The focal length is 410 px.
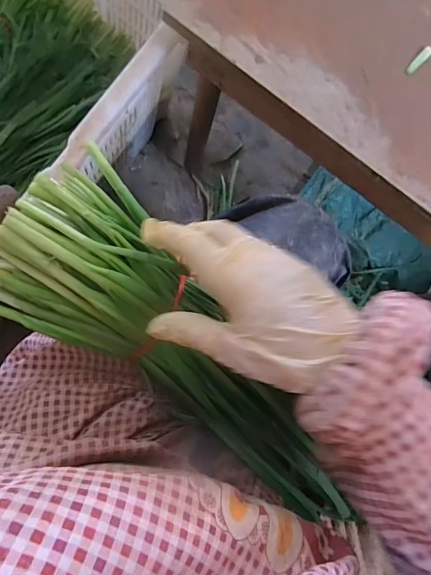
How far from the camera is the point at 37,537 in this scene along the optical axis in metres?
0.135

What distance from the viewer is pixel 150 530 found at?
166 millimetres

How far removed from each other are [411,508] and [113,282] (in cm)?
22.2

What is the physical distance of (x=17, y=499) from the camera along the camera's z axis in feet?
0.477

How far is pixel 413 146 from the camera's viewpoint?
17.91 inches

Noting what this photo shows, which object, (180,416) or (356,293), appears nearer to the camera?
(180,416)

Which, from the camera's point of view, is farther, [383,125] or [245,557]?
[383,125]

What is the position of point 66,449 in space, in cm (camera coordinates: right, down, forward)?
(-9.5, 10.3, 24.4)

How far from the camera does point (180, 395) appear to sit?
32.4cm

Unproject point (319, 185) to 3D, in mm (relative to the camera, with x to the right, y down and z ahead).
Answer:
(205, -198, 844)

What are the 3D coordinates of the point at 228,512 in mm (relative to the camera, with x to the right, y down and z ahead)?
(7, 121, 207)

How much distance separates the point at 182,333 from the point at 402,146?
1.119 feet

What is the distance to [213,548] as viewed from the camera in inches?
7.32

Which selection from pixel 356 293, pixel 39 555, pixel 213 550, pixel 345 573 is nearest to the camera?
pixel 39 555

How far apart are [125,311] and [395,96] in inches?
14.50

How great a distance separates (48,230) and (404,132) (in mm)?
382

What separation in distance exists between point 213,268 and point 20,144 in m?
0.514

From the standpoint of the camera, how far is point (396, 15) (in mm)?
459

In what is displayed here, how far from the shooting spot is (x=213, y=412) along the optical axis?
0.326 metres

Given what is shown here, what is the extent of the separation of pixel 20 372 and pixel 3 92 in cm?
48.4

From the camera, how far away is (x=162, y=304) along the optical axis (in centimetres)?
29.8

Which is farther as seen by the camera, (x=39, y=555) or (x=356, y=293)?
(x=356, y=293)

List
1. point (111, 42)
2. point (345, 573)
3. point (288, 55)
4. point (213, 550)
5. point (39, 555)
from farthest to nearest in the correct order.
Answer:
point (111, 42) > point (288, 55) > point (345, 573) > point (213, 550) > point (39, 555)
